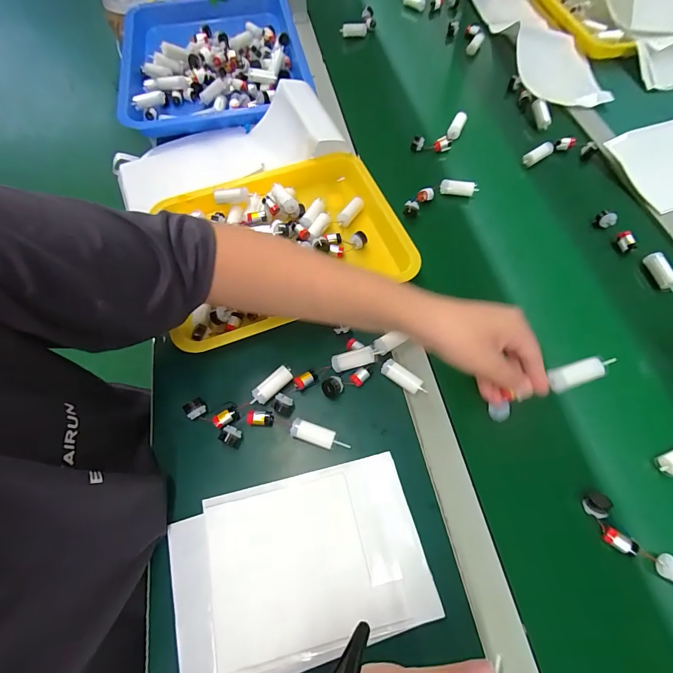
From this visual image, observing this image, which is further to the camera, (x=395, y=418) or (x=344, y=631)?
(x=395, y=418)

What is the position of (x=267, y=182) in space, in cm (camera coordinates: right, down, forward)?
(-10.7, -23.9, 54.9)

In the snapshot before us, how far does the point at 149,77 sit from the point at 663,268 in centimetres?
94.0

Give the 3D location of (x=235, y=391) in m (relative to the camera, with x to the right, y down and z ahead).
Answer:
(-0.124, 0.067, 0.435)

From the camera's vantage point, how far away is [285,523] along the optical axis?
36.9 centimetres

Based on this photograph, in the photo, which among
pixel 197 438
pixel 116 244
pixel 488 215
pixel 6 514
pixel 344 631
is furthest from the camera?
pixel 488 215

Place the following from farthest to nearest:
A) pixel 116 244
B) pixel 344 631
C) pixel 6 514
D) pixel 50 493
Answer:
pixel 344 631 → pixel 116 244 → pixel 50 493 → pixel 6 514

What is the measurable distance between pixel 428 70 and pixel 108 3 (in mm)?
1252

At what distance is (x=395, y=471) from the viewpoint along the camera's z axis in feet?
1.253

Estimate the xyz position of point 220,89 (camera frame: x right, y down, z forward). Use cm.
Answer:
(-21.8, -46.5, 66.8)

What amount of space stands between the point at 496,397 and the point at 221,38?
0.870 m

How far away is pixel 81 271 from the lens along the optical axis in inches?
9.90

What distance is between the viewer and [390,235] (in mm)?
500

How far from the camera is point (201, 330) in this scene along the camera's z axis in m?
0.433

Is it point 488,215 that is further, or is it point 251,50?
point 251,50

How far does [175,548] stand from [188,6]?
1116mm

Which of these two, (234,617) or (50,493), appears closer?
(50,493)

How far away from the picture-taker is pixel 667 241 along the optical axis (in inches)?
20.61

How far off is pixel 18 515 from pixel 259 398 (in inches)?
8.69

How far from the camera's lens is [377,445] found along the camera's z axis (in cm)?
39.9

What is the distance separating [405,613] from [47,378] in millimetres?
361

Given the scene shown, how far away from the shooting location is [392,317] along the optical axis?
335 mm

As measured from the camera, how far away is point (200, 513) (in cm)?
36.6
